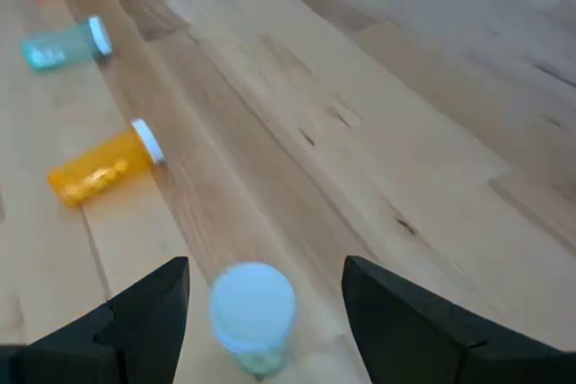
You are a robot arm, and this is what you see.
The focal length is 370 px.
Question: Compared to the small teal bottle, does the white cap located at 148,138 lie to the left or the right in this wrist-camera image?
[A] left [B] right
Answer: B

Question: Toward the small teal bottle in the image: is the white cap located at 148,138 moved up or down?
[A] up [B] down
Answer: A

